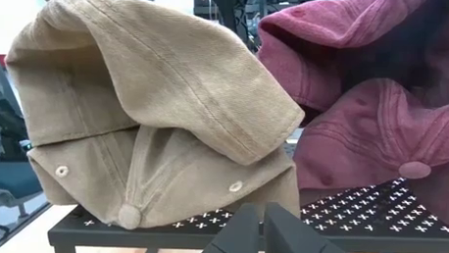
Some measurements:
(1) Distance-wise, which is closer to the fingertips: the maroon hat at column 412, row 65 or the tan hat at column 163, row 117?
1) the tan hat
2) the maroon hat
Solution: 1)
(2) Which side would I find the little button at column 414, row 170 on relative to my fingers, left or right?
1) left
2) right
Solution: 2)
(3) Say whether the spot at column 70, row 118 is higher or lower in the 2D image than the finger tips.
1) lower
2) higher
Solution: 2)
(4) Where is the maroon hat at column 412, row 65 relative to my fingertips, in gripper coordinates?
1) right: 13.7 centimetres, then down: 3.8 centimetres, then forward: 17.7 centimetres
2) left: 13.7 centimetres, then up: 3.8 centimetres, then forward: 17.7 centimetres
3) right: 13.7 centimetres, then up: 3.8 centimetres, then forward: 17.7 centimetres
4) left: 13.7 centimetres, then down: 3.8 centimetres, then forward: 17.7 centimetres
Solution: 3)
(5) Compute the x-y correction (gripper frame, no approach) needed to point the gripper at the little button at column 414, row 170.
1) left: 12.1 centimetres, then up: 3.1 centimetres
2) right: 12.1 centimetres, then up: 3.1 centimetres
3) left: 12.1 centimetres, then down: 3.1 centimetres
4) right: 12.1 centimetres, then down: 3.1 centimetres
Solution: 4)
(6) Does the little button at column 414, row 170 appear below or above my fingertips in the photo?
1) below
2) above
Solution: 2)
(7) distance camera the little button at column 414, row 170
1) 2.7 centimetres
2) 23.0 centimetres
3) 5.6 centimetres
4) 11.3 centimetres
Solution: 2)
